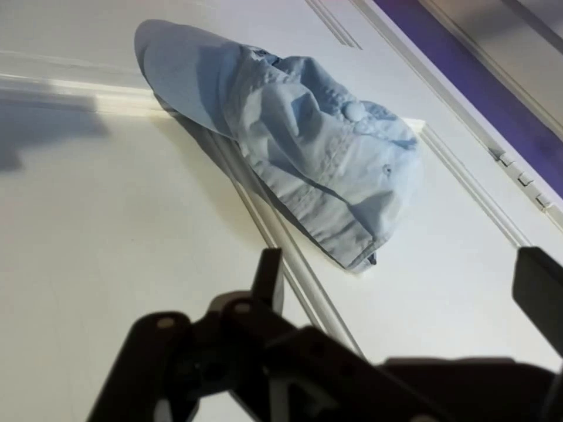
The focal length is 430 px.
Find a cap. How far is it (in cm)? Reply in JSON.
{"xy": [315, 147], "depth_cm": 28.7}
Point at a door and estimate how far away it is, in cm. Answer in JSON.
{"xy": [86, 245], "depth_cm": 25.3}
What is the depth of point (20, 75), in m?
0.297
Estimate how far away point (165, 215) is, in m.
0.295
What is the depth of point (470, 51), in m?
1.197
